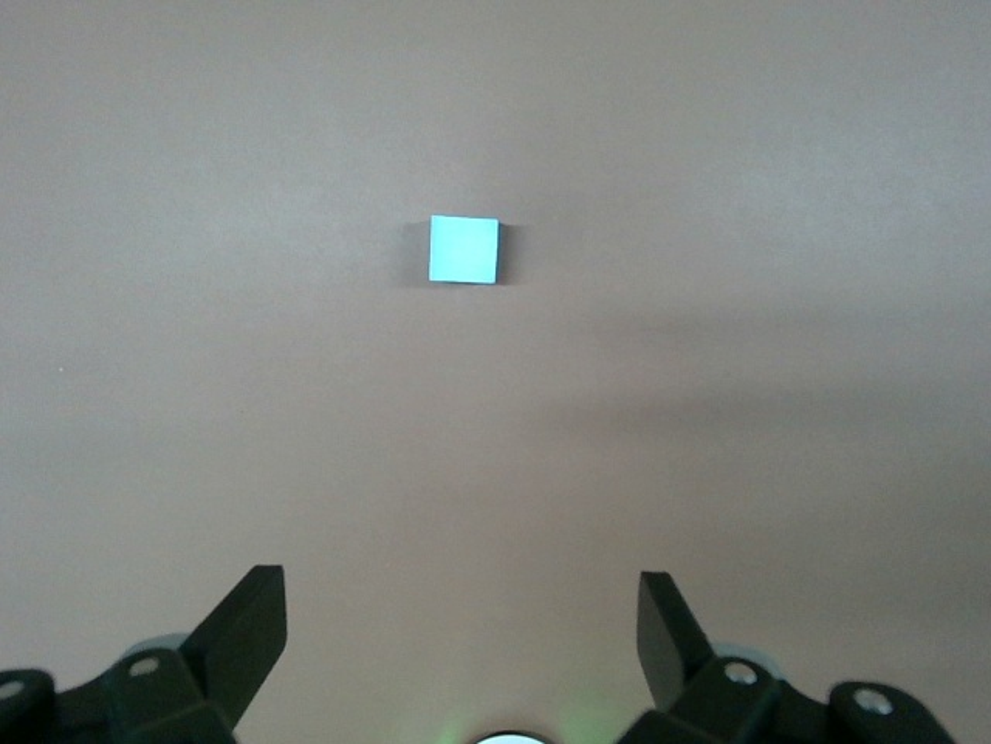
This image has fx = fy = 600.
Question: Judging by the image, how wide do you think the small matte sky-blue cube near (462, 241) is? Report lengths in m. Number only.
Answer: 0.062

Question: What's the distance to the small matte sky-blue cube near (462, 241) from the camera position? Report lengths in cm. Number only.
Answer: 55.8

